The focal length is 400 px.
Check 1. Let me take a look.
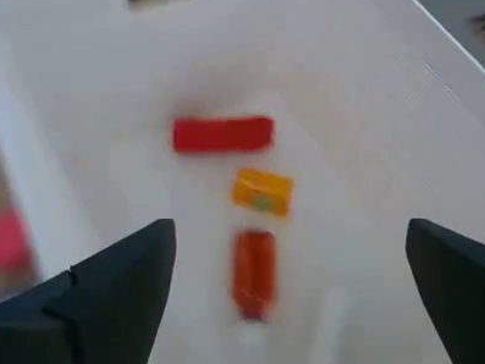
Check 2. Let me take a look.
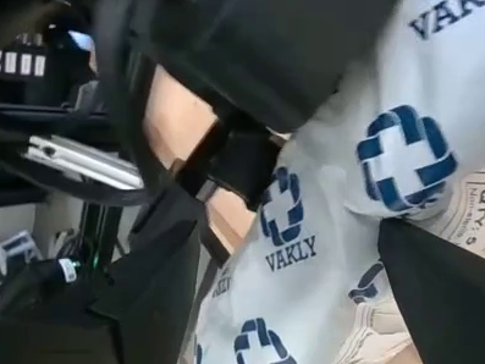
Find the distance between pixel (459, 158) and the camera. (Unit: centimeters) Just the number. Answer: 8.4
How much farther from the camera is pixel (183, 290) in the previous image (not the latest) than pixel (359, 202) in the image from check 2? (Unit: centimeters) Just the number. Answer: 28.6
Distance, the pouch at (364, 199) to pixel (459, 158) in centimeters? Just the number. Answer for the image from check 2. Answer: 2.4
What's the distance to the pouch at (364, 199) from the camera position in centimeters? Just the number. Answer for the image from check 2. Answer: 9.9
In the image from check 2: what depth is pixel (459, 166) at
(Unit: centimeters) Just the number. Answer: 8.5
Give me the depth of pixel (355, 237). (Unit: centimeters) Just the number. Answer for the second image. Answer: 10.6
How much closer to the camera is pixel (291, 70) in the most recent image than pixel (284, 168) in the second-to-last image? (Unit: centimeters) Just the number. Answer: 37.6
